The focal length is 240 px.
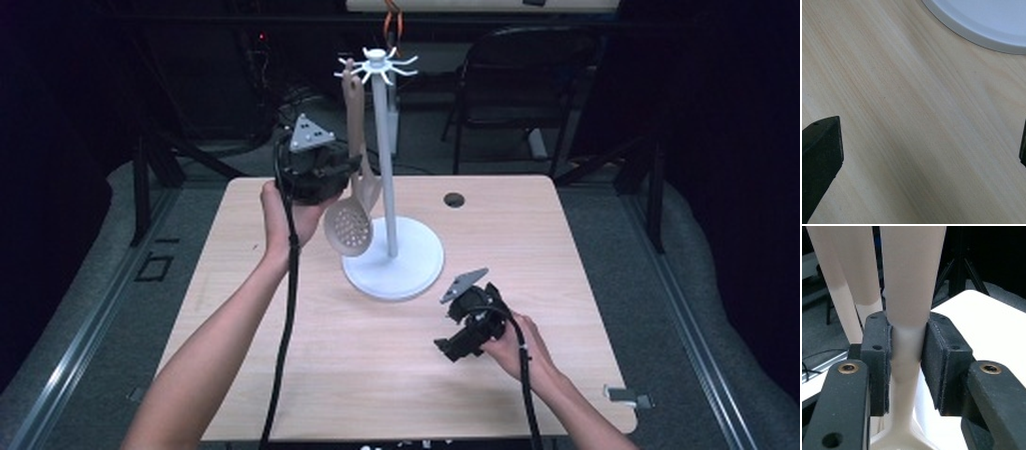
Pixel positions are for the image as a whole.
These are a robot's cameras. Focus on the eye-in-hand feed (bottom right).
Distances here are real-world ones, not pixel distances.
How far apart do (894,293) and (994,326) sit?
50.8 cm

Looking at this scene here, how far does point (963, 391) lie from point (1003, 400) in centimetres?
1.9

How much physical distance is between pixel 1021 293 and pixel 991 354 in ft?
3.493

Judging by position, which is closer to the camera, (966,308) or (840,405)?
(840,405)

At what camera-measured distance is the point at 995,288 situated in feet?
5.252

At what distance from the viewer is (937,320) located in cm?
10.1

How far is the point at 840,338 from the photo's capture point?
1512 mm

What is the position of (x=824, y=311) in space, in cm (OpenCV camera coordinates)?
(-65.6, -19.3, 172.9)

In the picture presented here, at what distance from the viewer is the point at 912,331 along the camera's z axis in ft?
0.326

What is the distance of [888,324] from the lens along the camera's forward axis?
100 mm

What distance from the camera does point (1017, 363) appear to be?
480 mm

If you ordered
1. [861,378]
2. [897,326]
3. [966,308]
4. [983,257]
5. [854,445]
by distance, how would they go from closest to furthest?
1. [854,445]
2. [861,378]
3. [897,326]
4. [966,308]
5. [983,257]

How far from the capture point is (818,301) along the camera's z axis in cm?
182.9

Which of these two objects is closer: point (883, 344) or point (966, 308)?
point (883, 344)

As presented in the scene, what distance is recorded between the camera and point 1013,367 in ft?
1.551

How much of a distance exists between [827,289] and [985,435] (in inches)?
81.18

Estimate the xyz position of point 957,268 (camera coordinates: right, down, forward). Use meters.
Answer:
(0.266, -0.432, 1.548)

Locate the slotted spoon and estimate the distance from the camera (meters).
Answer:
(904, 349), 0.104 meters
